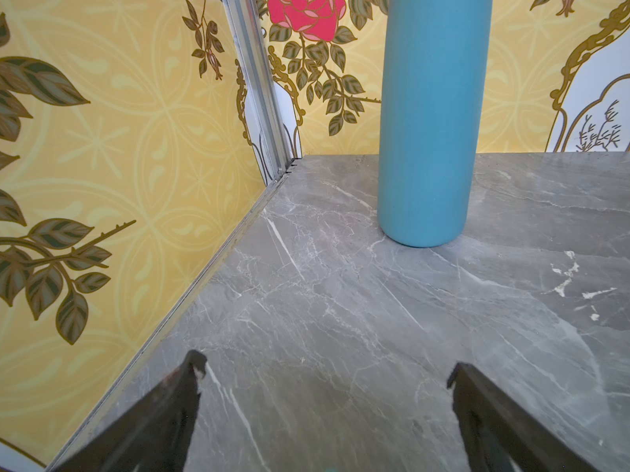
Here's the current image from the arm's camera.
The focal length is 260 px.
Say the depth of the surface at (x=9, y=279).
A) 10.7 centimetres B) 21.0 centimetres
B
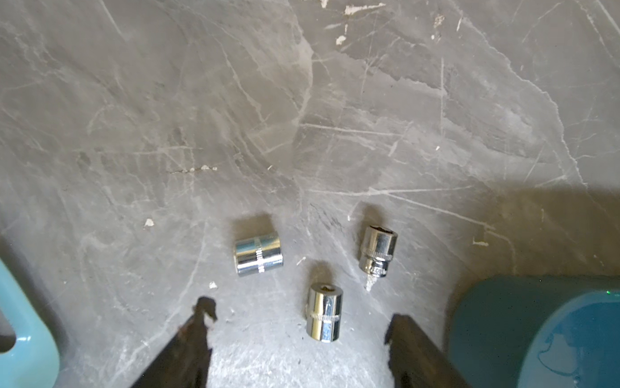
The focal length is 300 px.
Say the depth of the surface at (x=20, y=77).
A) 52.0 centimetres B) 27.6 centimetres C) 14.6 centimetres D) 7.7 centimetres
C
